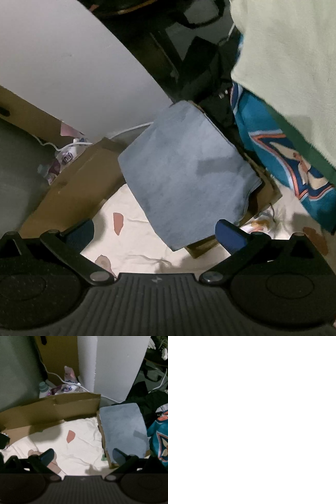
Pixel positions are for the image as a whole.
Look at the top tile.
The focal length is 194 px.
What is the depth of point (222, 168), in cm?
39.3
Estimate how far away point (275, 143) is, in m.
0.280
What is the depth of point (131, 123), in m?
0.542
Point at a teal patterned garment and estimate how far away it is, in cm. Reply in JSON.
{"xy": [276, 145], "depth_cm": 28.1}
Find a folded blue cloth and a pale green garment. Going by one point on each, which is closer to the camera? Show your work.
Folded blue cloth: pixel (186, 171), depth ≈ 42.6 cm
Pale green garment: pixel (302, 65), depth ≈ 11.9 cm
Compare the depths: 11.9 < 42.6
Closer: pale green garment
